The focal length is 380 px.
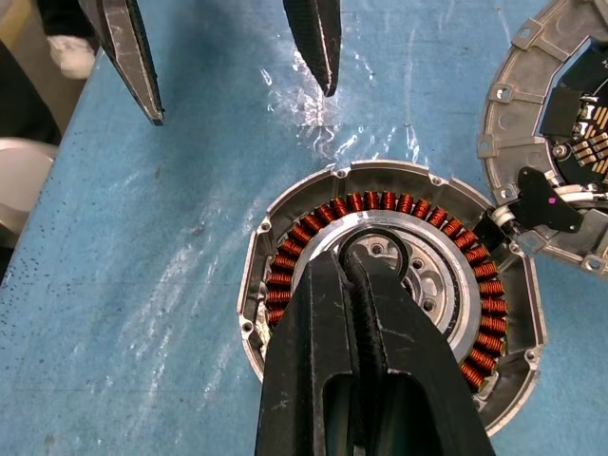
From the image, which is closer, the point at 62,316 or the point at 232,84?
the point at 62,316

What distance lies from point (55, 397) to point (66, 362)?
0.039ft

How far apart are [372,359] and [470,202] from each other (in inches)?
3.49

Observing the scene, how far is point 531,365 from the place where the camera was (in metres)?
0.107

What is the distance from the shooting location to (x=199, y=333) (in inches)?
5.58

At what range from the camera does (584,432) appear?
125 mm

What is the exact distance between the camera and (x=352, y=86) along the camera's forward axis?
7.71 inches

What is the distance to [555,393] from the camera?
0.131m

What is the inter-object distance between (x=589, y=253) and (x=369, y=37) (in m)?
0.161

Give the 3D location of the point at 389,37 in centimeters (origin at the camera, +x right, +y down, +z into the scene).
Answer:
(5.0, -10.9, 21.2)

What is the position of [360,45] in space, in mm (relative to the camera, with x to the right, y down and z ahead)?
(34, -104, 209)

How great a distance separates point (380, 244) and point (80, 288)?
0.391 feet

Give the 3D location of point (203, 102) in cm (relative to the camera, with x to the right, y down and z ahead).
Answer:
(-4.9, -6.6, 19.2)

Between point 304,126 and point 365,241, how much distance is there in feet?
0.270

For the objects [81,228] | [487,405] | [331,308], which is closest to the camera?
[331,308]

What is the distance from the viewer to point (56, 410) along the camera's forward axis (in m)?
0.132

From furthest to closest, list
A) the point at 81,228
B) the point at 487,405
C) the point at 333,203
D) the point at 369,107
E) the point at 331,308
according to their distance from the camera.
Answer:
the point at 369,107 > the point at 81,228 > the point at 333,203 > the point at 487,405 > the point at 331,308

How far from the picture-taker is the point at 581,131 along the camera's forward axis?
0.110m

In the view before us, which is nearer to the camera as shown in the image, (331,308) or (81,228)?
(331,308)

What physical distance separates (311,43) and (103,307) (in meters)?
0.125

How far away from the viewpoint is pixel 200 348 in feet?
0.458

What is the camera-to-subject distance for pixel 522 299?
0.116 metres

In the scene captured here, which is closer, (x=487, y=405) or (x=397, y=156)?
(x=487, y=405)
